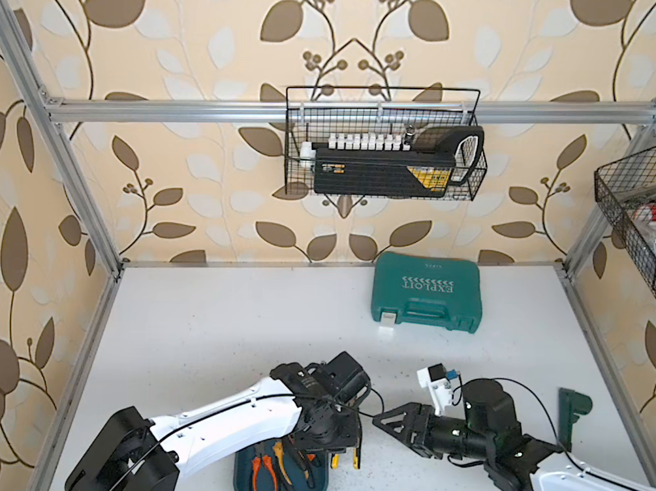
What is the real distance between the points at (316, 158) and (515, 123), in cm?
44.3
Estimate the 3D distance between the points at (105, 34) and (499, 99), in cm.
73.8
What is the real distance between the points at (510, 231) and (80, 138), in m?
1.003
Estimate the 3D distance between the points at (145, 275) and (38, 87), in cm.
47.4
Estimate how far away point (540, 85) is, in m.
0.913
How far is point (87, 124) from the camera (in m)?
0.977
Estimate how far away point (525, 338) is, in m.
1.102
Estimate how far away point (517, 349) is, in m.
1.071
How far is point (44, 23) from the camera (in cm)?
83.9
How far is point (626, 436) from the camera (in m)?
0.950
